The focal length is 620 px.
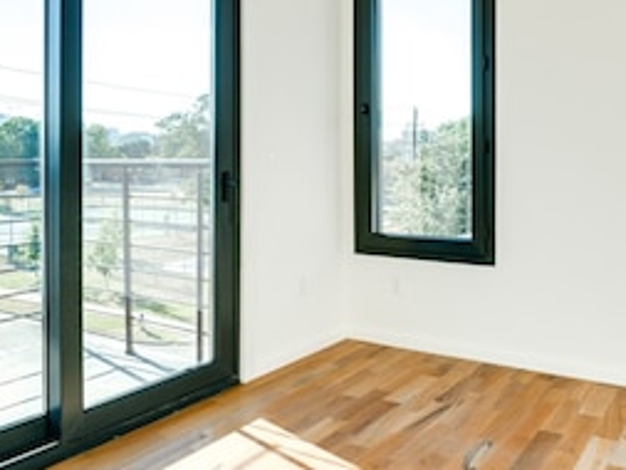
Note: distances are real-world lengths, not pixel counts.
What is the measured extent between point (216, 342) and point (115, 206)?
91 cm

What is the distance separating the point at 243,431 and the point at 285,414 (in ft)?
0.76

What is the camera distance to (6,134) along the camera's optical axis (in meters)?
2.55

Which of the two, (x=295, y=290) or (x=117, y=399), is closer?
(x=117, y=399)

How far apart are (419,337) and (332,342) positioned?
565 millimetres

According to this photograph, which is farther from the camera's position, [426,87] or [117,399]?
[426,87]

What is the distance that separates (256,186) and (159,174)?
1.96 ft

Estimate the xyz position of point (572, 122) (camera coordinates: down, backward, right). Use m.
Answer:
(-0.61, -3.11, 1.40)

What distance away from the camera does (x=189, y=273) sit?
331 cm

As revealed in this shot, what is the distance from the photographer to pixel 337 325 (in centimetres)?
416

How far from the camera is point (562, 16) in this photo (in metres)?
3.07

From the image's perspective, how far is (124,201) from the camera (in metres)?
2.95

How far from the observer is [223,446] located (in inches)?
109

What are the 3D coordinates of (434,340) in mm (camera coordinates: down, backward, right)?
(623, -3822, 773)

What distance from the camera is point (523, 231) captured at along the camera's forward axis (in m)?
3.37

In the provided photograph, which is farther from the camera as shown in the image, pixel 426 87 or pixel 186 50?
pixel 426 87

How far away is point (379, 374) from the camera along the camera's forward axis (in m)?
3.51

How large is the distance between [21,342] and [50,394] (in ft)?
0.78

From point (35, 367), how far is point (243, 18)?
1.88 metres

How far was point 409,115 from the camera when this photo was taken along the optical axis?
377cm

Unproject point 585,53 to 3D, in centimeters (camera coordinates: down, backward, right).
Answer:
(-97, -302, 145)
